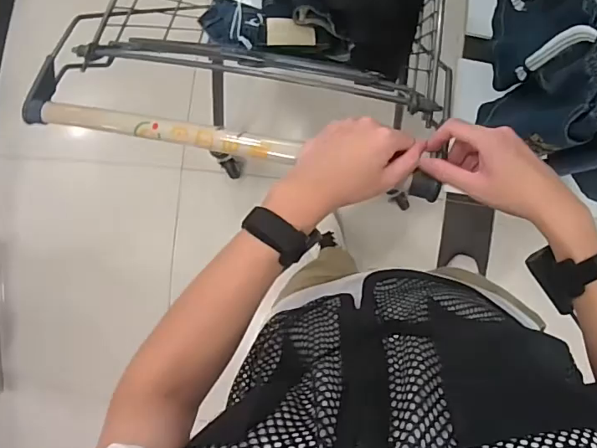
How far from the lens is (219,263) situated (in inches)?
17.87

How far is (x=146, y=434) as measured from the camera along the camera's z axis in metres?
0.394

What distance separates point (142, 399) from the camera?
0.400 metres

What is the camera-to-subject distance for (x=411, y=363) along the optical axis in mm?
326

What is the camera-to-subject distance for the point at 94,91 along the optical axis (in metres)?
1.324

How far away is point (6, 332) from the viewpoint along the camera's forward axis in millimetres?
1570

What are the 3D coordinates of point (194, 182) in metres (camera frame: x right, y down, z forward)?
(-0.305, -0.124, 1.494)

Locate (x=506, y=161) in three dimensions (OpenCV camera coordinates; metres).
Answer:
(0.186, -0.059, 0.437)

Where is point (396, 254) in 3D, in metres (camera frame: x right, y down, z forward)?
(0.270, 0.083, 1.402)

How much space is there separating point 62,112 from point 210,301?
12.44 inches

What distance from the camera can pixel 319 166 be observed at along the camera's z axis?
490 mm

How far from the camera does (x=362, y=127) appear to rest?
49.3cm

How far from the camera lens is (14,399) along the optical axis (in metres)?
1.603
